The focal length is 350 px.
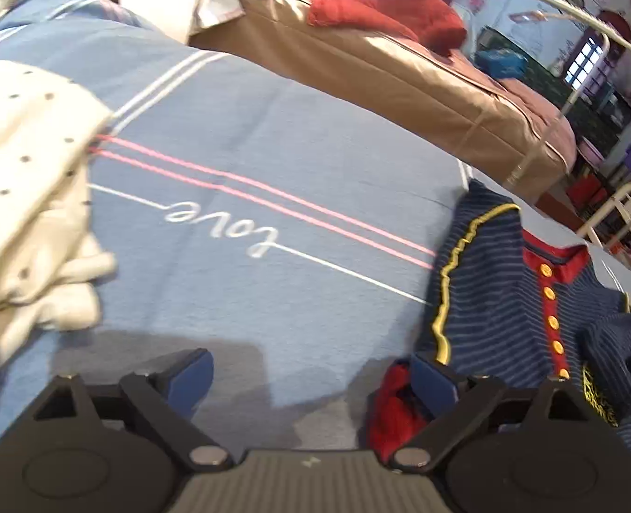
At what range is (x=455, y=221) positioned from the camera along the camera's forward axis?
252mm

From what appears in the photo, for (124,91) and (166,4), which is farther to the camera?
(166,4)

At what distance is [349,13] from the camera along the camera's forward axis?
800mm

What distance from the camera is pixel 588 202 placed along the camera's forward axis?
2365mm

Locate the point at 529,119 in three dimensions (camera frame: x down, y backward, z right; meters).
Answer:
(-0.441, -0.904, 0.686)

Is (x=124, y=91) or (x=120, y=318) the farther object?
(x=124, y=91)

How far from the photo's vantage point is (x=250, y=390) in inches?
5.34

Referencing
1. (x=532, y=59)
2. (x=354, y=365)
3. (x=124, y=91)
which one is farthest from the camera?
(x=532, y=59)

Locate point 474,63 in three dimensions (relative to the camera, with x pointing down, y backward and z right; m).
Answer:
(-0.876, -1.292, 0.721)

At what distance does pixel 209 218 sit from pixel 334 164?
11.3 cm

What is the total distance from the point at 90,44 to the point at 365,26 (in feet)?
2.647

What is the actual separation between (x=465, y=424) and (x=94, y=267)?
147 mm

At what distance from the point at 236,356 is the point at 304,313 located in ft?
0.137

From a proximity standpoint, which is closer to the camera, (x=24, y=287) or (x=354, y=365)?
(x=24, y=287)

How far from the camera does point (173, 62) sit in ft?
0.885

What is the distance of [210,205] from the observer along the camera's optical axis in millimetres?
186

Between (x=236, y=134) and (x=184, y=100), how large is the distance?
5.7 cm

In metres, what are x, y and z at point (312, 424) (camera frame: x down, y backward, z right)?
(0.071, -0.137, -0.001)

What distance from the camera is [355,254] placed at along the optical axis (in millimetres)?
207

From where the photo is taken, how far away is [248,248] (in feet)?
0.590

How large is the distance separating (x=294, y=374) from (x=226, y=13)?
3.293 ft

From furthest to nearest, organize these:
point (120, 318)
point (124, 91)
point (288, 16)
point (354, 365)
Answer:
point (288, 16) → point (124, 91) → point (354, 365) → point (120, 318)

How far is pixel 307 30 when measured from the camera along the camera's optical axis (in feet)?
2.721
